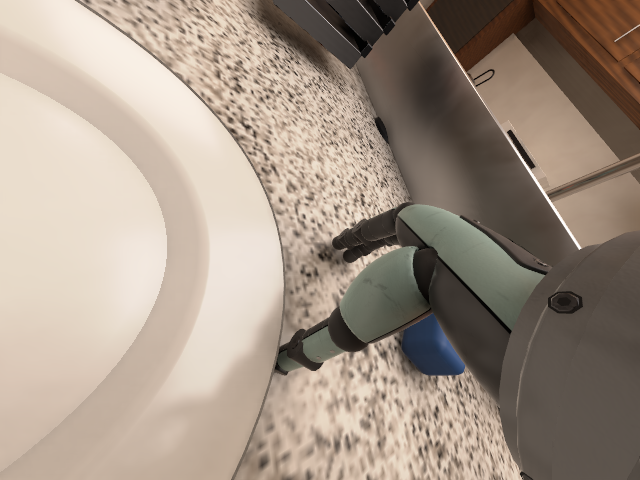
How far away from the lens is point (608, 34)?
1.723 meters

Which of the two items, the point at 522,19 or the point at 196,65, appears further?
the point at 522,19

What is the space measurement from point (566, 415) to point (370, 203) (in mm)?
243

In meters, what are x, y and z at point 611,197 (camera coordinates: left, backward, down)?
(-2.340, -1.838, -0.341)

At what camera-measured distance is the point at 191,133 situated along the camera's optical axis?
127 mm

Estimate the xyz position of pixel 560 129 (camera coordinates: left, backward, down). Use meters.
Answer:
(-2.187, -2.082, -1.005)

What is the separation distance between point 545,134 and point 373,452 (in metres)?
3.113

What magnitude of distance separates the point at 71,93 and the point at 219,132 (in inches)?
2.44

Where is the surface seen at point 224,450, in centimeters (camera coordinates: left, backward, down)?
(3.4, -8.0, 7.4)

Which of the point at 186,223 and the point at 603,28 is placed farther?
the point at 603,28

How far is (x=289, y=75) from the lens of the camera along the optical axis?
0.263m

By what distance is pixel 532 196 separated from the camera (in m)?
0.245

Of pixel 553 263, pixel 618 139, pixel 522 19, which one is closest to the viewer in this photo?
pixel 553 263

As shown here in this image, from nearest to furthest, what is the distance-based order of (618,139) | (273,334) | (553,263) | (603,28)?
(273,334) < (553,263) < (603,28) < (618,139)

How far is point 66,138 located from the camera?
0.323 feet

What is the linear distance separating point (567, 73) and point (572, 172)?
1.274 metres

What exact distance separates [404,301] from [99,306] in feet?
0.356

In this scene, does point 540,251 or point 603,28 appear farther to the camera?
point 603,28

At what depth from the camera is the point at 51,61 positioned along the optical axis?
99mm

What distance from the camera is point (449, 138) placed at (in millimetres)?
312

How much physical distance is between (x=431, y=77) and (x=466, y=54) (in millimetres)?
3147

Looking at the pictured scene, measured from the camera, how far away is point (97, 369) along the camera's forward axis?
0.254 ft

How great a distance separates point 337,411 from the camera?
0.133 meters
